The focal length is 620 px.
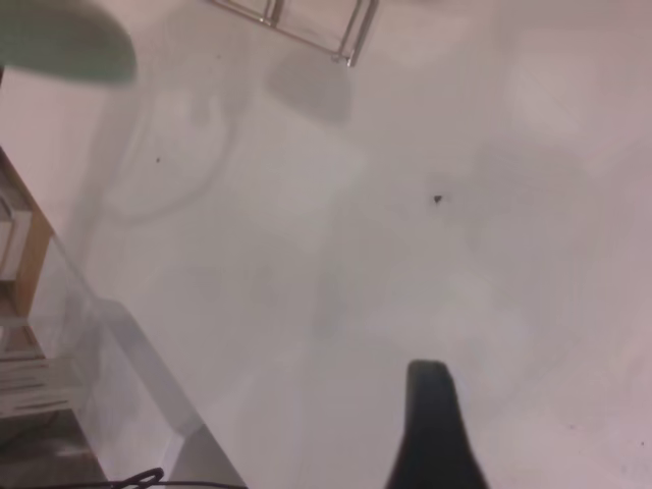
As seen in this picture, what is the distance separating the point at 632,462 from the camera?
0.250 meters

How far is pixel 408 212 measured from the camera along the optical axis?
13.15 inches

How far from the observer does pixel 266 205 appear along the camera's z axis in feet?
1.372

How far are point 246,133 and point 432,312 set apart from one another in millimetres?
197

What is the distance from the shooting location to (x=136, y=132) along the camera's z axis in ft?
1.797

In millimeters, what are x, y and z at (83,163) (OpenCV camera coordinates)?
(-236, -86, 621)

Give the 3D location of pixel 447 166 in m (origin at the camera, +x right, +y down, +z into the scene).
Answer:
(0.065, -0.043, 0.317)

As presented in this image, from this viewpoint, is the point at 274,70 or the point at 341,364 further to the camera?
the point at 274,70

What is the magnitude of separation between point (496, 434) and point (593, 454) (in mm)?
44

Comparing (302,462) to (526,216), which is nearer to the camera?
(526,216)

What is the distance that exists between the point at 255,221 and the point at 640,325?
0.824 feet

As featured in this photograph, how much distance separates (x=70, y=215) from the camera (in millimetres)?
636

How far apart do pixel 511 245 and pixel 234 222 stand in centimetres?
21.5

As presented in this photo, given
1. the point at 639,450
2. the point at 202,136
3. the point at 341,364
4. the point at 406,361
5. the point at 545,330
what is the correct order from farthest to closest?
the point at 202,136
the point at 341,364
the point at 406,361
the point at 545,330
the point at 639,450

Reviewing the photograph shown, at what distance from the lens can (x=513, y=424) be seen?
0.287 metres

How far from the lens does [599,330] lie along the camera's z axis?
26.1 cm

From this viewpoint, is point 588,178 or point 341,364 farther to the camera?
point 341,364

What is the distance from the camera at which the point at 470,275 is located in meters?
0.305

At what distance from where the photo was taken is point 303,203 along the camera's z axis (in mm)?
392

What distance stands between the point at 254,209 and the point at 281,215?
1.14 inches

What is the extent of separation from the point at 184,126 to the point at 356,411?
0.877 ft

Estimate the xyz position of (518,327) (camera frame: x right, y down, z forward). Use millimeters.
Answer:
(91, 36, 287)

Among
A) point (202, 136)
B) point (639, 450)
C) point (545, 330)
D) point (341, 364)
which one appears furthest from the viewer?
point (202, 136)
